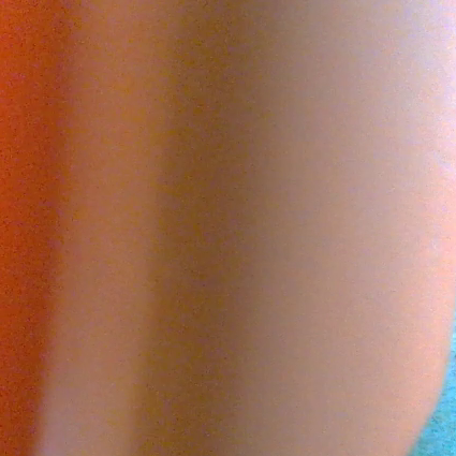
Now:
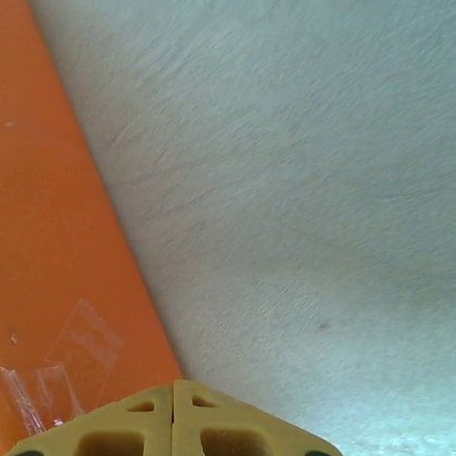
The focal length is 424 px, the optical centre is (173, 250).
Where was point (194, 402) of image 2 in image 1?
on the gripper
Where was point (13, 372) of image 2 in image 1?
out of view
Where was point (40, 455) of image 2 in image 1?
on the gripper
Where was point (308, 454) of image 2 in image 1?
on the gripper
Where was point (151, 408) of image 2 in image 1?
on the gripper
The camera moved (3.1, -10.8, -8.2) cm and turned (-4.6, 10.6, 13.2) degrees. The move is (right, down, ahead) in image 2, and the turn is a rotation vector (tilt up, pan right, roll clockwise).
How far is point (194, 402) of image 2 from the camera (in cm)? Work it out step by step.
Match in image 1: it moves with the camera, so can't triangulate
Depth ≈ 8.2 cm
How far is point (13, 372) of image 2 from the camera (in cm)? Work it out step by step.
Match in image 1: out of view, so can't triangulate
Depth ≈ 11.5 cm
